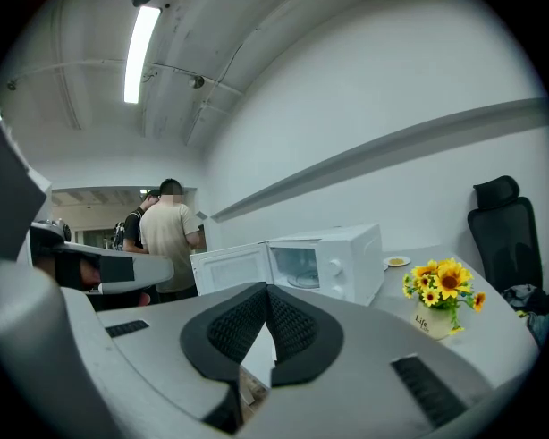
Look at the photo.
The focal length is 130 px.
Please report the distance between the lens and point x=233, y=106. I need it in meters. Digits only.
Answer:
1.75
Please report the distance between the lens and point x=305, y=162. I need it in meters. Digits only.
Answer:
1.04
Please report the distance between the lens and point x=220, y=149. I need it in meters. Digits only.
Answer:
2.11
Please report the distance between the lens and point x=193, y=102. I need it in meters. Digits only.
Answer:
1.65
